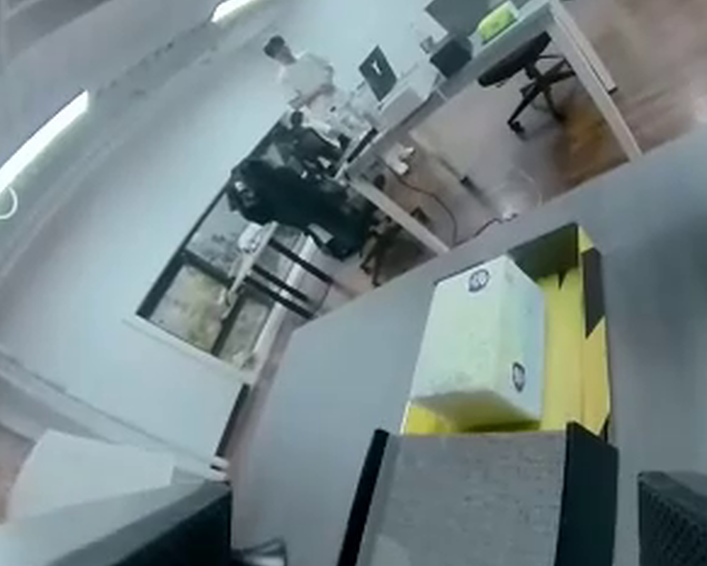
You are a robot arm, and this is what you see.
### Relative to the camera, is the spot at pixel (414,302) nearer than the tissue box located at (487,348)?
No.

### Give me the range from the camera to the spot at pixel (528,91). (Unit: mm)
2011 mm.

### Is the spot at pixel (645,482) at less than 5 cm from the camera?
No.

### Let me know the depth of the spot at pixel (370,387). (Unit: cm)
52.4 cm.

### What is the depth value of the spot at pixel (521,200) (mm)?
1713 mm.

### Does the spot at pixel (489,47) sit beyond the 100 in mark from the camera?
No.

